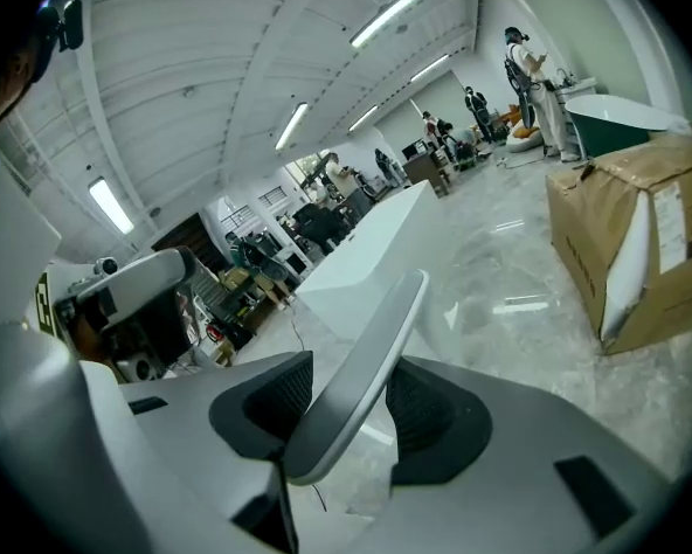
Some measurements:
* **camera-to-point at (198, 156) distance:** 6.3 ft
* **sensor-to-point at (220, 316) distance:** 9.9 ft
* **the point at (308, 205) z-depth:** 6.0 ft
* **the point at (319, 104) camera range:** 8.9 ft
